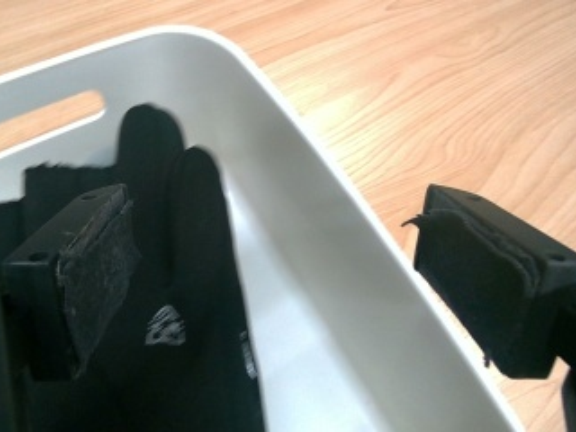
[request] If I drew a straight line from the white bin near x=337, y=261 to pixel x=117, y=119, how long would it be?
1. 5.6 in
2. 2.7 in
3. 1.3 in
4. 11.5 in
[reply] 1. 5.6 in
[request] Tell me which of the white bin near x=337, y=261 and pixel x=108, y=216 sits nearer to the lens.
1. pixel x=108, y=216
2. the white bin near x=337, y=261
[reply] 1. pixel x=108, y=216
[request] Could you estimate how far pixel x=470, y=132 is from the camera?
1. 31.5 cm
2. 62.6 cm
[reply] 1. 31.5 cm
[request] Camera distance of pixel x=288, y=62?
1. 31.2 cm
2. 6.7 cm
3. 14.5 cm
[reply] 1. 31.2 cm
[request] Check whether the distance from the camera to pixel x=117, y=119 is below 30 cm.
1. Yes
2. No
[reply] 1. Yes
